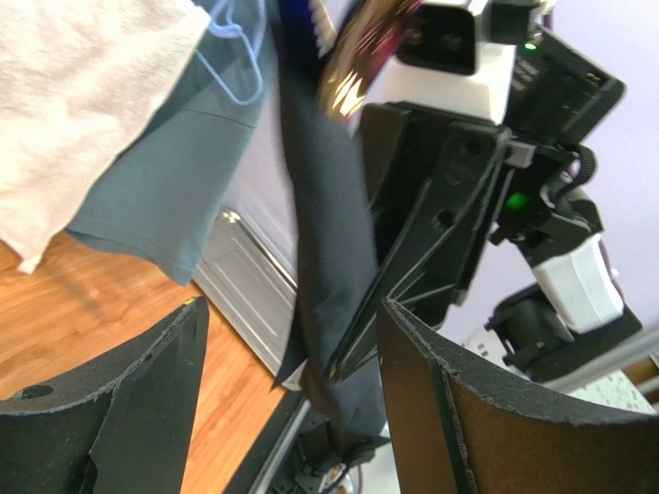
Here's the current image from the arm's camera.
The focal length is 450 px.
nearer the camera? pixel (652, 303) or the roll @ (329, 237)

roll @ (329, 237)

Now find how far the roll @ (329, 237) is from pixel (566, 398). (Unit: inches)

3.5

Which of these two is further from the camera: pixel (605, 51), pixel (150, 240)?

pixel (605, 51)

Please compute the straight-line distance between pixel (624, 21) and pixel (587, 374). (Unit: inches)

22.4

How far back from the lens is pixel (257, 226)? (Unit: inches)

37.0

When you look at this picture and think about how far things are from the camera, which would you say is nearer, pixel (566, 398) or pixel (587, 374)?

pixel (566, 398)

